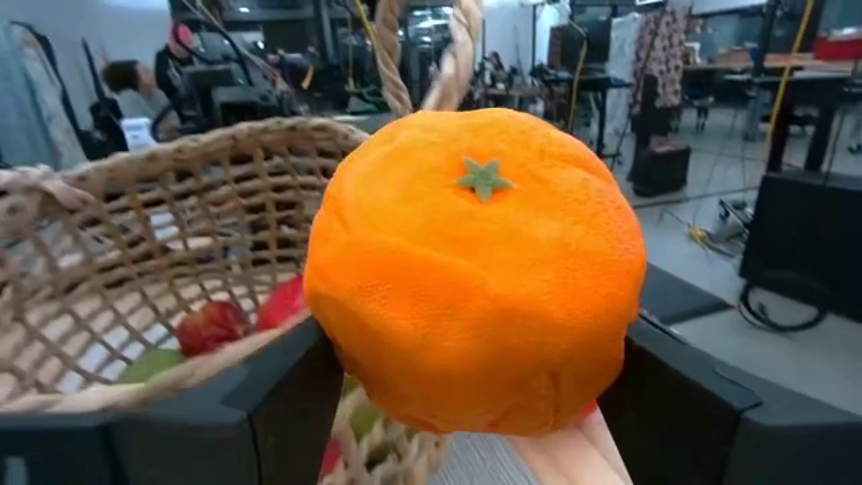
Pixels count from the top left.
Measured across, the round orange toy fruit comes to 7 centimeters.
